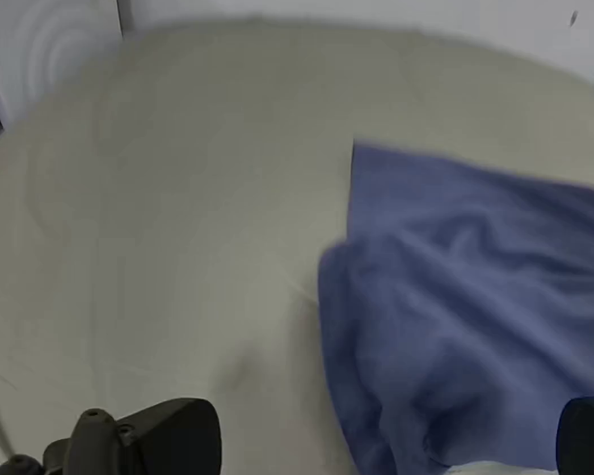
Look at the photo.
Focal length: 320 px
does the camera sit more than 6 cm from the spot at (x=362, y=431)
yes
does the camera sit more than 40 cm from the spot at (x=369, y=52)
yes
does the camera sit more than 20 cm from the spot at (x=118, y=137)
yes
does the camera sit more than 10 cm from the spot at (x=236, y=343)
yes
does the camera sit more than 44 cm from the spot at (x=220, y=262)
no
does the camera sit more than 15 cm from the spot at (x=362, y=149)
yes
